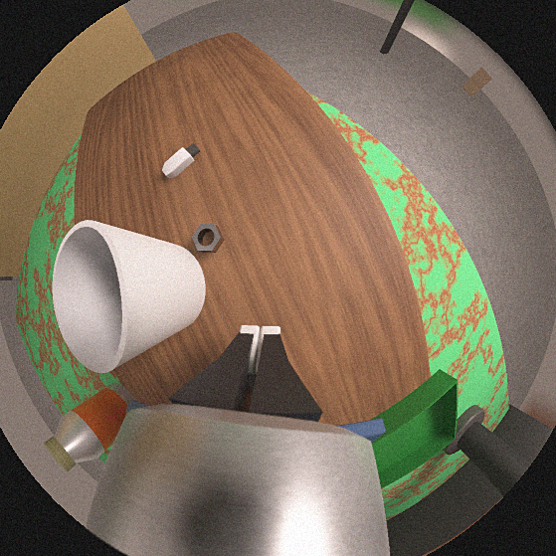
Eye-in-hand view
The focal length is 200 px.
How much farther from the viewer is the nut @ (200,238) than the mug @ (145,291)? Answer: 6.6 cm.
which one is more distant pixel (295,337) or pixel (385,103) Answer: Pixel (385,103).
How much distance separates the camera from the tray @ (417,429)? Answer: 13.9 cm.
Where along the depth axis is the plug @ (180,161), counting from the camera? Answer: 12.7 cm.
From the camera's point of view, is pixel (451,195) or pixel (264,85) farther away? Answer: Pixel (451,195).
